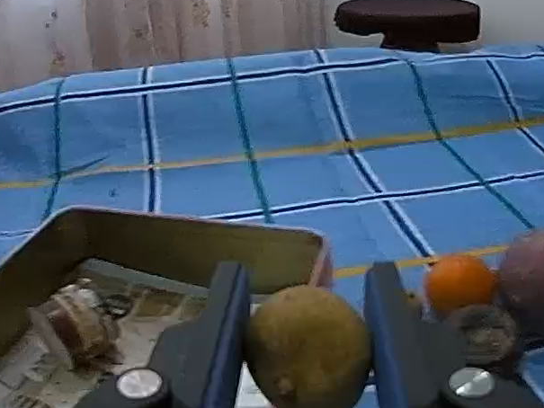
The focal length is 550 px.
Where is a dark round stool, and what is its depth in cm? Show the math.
Position in the image: (409, 22)
Opposite edges: (334, 19), (479, 26)
Apparent size = √((479 - 334)² + (26 - 19)²) = 145 px
True size ≈ 58.3 cm
Distance from the camera = focal length × true size / apparent size = 550 × 58.3 / 145 = 221.1 cm
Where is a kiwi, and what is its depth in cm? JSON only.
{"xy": [309, 348], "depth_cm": 9.8}
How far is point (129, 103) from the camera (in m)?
0.443
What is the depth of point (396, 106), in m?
0.456
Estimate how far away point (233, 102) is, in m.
0.450
